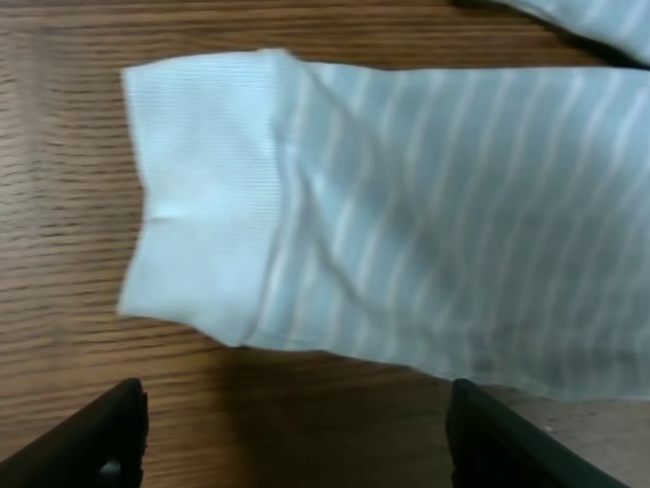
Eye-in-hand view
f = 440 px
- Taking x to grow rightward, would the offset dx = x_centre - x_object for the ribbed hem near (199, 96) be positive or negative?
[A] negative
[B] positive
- B
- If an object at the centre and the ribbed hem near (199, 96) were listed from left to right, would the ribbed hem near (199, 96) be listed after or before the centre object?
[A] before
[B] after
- A
